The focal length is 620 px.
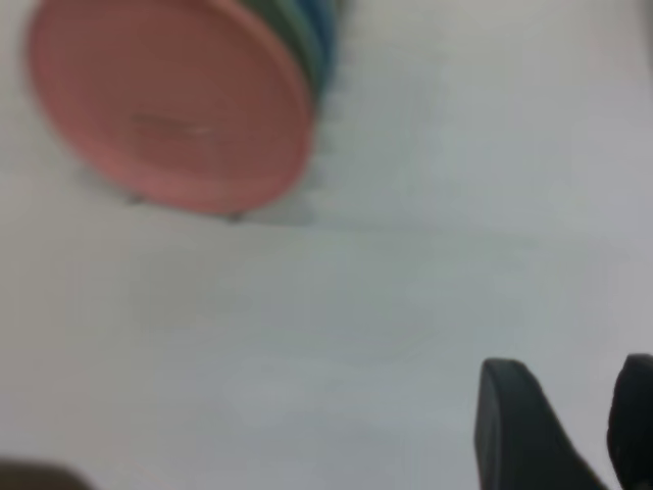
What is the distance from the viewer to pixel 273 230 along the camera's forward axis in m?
0.494

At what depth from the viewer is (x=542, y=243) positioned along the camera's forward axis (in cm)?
49.9

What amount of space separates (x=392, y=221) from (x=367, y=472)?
19.7 cm

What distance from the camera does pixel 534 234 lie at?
0.504 metres

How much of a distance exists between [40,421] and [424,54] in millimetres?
459

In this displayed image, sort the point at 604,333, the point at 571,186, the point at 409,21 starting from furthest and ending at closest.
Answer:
1. the point at 409,21
2. the point at 571,186
3. the point at 604,333

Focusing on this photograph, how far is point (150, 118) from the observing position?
46.1 cm

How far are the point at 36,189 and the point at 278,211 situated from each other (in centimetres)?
19.5

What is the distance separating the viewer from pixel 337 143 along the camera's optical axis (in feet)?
1.785

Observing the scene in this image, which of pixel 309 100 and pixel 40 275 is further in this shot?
pixel 40 275

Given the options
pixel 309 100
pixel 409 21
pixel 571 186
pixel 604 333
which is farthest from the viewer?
pixel 409 21

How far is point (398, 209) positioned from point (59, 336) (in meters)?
0.274

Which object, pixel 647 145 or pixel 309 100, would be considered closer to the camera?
pixel 309 100

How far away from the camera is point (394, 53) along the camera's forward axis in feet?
1.986

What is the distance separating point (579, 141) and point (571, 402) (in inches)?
9.62

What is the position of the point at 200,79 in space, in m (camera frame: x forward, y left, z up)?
(0.423, 0.082, 0.116)

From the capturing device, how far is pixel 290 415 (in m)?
0.418

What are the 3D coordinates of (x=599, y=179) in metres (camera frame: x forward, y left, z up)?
(0.536, -0.238, 0.061)

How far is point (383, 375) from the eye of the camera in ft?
1.431

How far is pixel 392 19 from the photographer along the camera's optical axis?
0.631 m

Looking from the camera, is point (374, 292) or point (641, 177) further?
point (641, 177)

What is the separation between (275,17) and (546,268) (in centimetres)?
27.9

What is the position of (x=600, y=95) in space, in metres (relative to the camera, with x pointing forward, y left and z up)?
(0.588, -0.262, 0.145)
